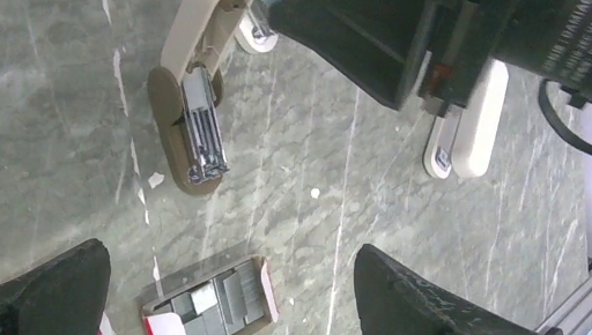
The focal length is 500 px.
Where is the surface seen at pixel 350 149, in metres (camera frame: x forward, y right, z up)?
(0.343, 0.036, 0.012)

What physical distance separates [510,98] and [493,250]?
150 mm

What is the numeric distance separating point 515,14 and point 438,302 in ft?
0.39

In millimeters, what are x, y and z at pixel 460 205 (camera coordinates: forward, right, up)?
(445, 141, -33)

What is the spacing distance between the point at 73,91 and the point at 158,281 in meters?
0.10

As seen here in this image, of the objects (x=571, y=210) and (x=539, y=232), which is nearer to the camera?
(x=539, y=232)

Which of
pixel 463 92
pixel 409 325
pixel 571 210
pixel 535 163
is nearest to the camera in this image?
pixel 409 325

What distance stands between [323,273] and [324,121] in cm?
9.7

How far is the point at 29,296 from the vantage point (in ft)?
0.30

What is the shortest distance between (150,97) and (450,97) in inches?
5.27

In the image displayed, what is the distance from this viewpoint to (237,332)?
0.865ft

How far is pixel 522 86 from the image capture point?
1.740 feet

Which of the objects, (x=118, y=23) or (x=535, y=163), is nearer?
(x=118, y=23)

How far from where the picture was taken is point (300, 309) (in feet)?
1.01

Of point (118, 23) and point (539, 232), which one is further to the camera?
point (539, 232)

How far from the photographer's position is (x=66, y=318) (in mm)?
109

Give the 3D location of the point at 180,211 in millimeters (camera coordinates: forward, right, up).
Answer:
(250, -59, -23)

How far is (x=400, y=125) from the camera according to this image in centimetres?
38.3

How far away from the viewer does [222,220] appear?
0.877 feet

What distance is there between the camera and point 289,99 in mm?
303

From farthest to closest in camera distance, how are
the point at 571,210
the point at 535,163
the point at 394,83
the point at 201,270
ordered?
the point at 571,210 > the point at 535,163 > the point at 201,270 > the point at 394,83

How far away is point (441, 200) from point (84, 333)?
0.35m

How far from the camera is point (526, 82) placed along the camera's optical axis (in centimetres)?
53.9
